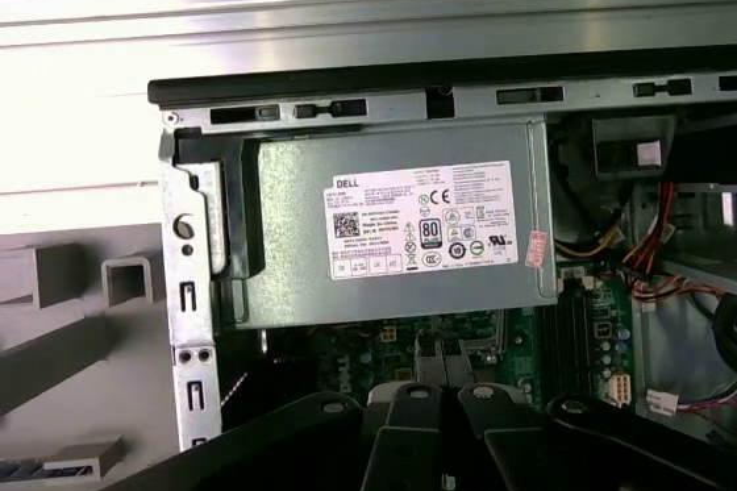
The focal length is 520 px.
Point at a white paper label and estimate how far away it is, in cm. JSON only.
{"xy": [437, 217], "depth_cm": 21.6}
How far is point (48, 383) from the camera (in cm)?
30.0
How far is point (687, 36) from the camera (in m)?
0.376
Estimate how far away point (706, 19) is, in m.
0.376
